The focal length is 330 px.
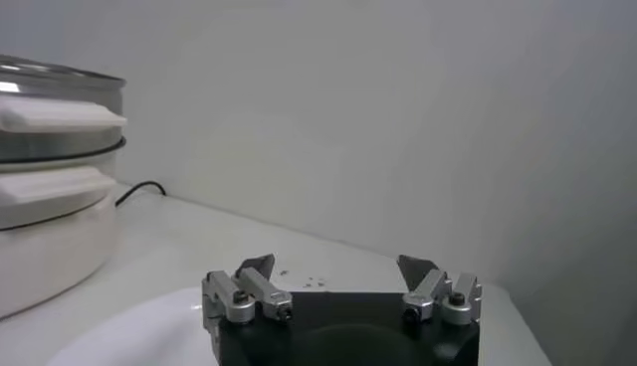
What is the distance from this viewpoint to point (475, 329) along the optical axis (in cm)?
14.3

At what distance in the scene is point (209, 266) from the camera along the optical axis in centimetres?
43.0

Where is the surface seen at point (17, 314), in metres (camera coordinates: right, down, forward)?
(-0.272, 0.116, 0.290)

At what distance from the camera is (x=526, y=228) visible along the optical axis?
504 millimetres

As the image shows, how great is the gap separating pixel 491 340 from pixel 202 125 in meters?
0.561

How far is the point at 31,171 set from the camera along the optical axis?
0.258m

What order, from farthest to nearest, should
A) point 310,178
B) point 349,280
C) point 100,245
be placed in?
point 310,178, point 349,280, point 100,245

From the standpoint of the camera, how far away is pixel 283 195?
588mm

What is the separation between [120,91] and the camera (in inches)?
14.20

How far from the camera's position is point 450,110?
1.613ft

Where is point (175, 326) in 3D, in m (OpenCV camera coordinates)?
(-0.134, 0.130, 0.295)

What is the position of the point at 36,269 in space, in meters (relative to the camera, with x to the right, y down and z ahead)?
(-0.253, 0.075, 0.286)

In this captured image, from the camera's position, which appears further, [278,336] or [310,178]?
[310,178]

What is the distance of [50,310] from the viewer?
11.84 inches

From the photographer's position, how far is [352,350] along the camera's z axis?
0.124m

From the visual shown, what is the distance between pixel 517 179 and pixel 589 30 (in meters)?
0.215

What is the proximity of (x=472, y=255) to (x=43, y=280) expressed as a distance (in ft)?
1.821

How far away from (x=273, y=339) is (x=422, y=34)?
0.481 metres

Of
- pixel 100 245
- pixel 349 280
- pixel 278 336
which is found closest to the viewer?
pixel 278 336

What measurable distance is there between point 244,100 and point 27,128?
0.369 metres

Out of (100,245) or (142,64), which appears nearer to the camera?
(100,245)

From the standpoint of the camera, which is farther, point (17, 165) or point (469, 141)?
point (469, 141)

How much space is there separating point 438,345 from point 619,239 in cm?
52.6
